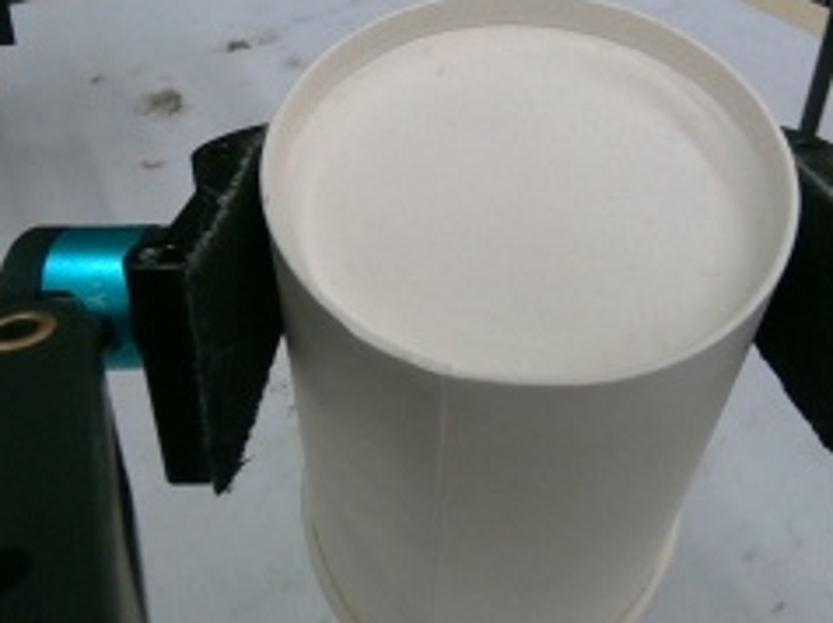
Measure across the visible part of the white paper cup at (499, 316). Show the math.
Actual size: about 5.1 cm
Endpoints: (285, 316), (757, 316)
Apparent size = 757 - 285 = 472 px
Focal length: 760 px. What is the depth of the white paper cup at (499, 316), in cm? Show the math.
Distance = focal length * actual size / apparent size = 760 * 5.1 / 472 = 8.2 cm
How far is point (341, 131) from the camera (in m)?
0.097
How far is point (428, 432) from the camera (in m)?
0.079
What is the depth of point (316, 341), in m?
0.083
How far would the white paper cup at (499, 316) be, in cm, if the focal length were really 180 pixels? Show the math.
Distance = focal length * actual size / apparent size = 180 * 5.1 / 472 = 1.9 cm
